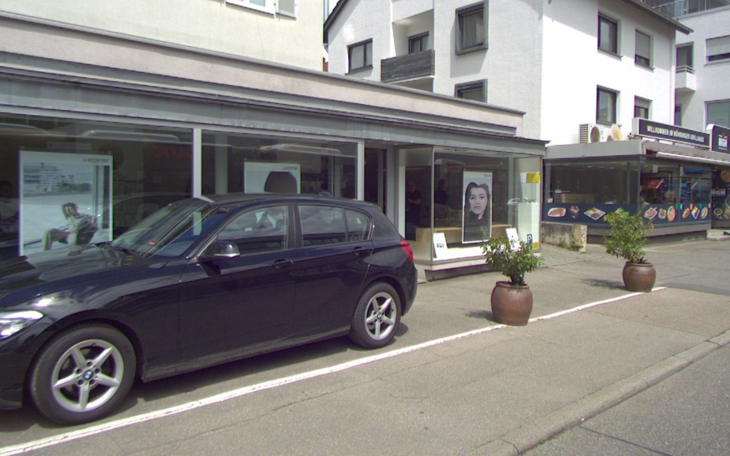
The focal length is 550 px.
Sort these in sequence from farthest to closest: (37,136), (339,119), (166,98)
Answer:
1. (37,136)
2. (339,119)
3. (166,98)

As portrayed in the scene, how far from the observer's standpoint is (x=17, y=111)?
5.19 meters

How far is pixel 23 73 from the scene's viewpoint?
194 inches

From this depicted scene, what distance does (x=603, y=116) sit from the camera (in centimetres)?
2157

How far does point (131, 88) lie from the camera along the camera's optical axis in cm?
616

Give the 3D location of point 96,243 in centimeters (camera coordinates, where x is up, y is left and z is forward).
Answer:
(-14, 243, 487)

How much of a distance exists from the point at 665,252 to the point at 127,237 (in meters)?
14.2

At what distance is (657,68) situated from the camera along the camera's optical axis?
2434cm

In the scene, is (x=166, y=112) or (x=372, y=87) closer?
(x=166, y=112)

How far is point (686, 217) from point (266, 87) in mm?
16472

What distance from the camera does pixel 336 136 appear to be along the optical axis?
24.9 ft

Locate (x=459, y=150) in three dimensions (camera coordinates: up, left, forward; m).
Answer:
(1.47, -1.84, 10.91)

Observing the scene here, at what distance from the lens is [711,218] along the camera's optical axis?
20.0 meters

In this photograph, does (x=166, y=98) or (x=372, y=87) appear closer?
(x=166, y=98)

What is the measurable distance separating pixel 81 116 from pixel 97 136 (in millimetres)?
5121

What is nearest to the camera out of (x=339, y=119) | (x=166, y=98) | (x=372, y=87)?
(x=166, y=98)

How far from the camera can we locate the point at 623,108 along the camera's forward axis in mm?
22305

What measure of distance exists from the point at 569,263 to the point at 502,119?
10.5ft

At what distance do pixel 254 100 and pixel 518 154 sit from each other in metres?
6.43

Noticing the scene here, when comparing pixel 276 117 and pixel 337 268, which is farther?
pixel 276 117

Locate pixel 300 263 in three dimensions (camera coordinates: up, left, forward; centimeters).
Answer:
(-29, 54, 460)

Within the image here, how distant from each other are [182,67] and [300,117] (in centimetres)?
159

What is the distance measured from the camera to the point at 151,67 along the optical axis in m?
6.44
